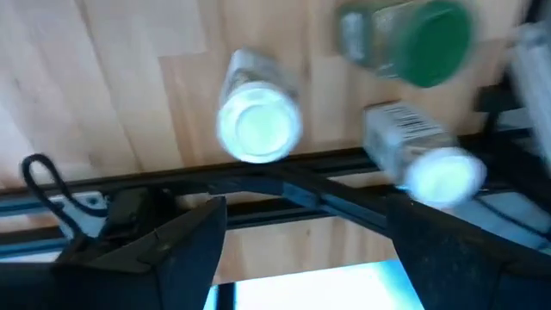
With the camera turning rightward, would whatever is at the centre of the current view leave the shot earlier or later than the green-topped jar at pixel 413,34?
Earlier
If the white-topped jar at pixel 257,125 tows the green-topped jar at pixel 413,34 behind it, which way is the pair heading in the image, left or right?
Left
